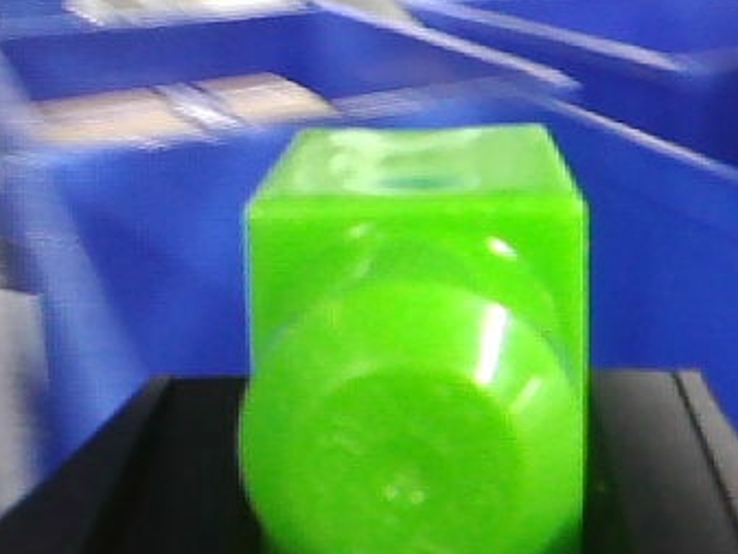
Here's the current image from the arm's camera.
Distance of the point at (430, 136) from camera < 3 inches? no
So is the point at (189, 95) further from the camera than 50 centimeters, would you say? yes
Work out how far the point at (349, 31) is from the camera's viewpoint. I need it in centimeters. Its depth is about 99.2 centimeters.
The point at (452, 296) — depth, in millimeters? The depth is 91 millimeters.
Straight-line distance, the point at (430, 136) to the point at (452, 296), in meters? approx 0.038 meters
